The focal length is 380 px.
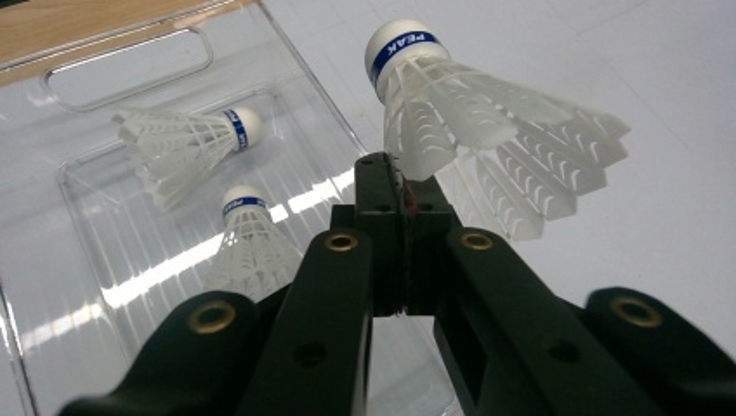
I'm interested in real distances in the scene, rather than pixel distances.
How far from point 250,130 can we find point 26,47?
0.214 m

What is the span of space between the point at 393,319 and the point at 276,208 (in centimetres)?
10.2

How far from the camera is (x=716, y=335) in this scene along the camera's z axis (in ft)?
0.804

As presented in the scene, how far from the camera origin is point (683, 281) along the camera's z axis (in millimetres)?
257

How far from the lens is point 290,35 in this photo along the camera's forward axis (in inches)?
11.75

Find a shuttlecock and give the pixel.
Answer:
(486, 130)

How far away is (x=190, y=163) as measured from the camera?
20.7 cm

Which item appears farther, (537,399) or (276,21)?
(276,21)

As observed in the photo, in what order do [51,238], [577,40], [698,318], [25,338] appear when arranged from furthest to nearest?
[577,40]
[698,318]
[51,238]
[25,338]

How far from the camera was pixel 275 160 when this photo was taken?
0.847 feet

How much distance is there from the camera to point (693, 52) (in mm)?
336

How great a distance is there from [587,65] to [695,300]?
200 millimetres

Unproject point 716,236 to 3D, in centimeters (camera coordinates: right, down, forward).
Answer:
(25.3, 2.0, 27.2)

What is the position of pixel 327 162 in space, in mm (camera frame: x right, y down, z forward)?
(-29, -32, 261)

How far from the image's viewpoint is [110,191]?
23.9 cm

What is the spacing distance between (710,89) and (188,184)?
422 mm

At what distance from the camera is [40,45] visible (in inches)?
11.57

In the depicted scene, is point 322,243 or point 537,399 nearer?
point 537,399
